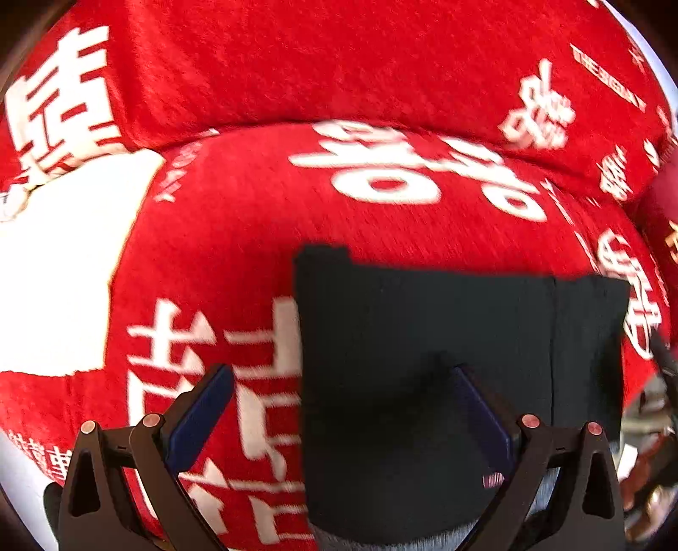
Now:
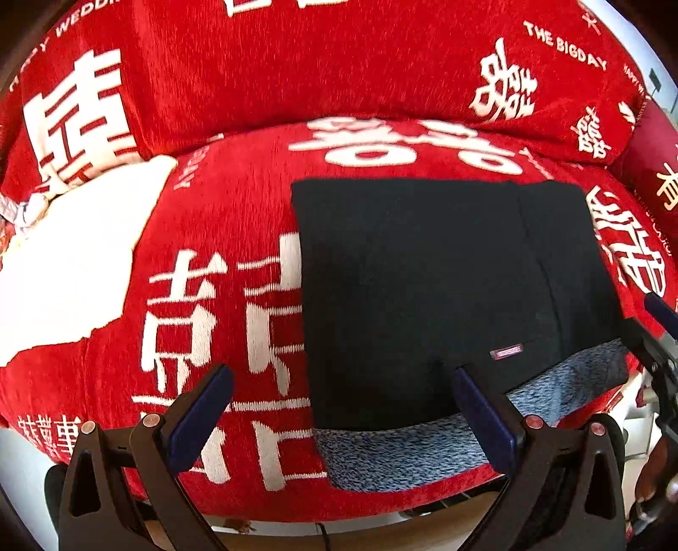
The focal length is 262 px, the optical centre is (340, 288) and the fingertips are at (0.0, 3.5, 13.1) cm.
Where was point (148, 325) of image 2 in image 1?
[132, 387]
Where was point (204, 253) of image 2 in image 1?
[188, 310]
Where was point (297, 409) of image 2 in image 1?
[292, 491]
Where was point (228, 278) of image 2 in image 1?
[216, 350]
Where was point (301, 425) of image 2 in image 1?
[295, 503]
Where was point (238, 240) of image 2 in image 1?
[226, 299]
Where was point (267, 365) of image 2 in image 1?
[263, 454]
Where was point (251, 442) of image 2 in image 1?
[249, 512]
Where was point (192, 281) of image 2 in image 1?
[176, 346]
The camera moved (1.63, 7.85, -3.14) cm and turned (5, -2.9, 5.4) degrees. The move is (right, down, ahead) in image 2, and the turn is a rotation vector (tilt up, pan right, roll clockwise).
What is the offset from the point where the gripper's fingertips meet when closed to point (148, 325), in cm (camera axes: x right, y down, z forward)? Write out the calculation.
In image 1: (132, 387)
Lens distortion: too large to triangulate
Depth by eye ≈ 18.6 cm
Right of the camera ≈ -17.2 cm
Down from the camera ≈ 3.3 cm
From the fingertips = (right, down, depth) − fingertips = (-17.2, 3.3, 18.6) − (0.0, 3.5, 13.1) = (-17.2, -0.2, 5.5) cm
Would closing now pinch that exact spot? no
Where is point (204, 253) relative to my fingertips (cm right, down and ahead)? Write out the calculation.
In image 1: (188, 310)
Lens distortion: too large to triangulate
Depth by eye ≈ 22.2 cm
Right of the camera ≈ -12.8 cm
Down from the camera ≈ -3.3 cm
From the fingertips = (right, down, depth) − fingertips = (-12.8, -3.3, 22.2) − (0.0, 3.5, 13.1) = (-12.8, -6.8, 9.1) cm
Would closing now pinch that exact spot? no
